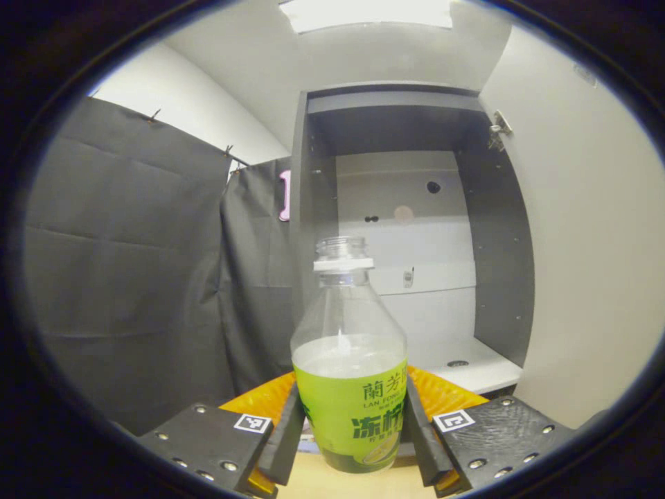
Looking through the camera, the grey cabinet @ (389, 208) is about 55.6 centimetres away.
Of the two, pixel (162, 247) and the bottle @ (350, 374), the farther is pixel (162, 247).
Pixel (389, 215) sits 55.3 centimetres from the camera.
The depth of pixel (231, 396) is 74.0 centimetres.
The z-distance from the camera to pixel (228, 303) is 91.0 centimetres.
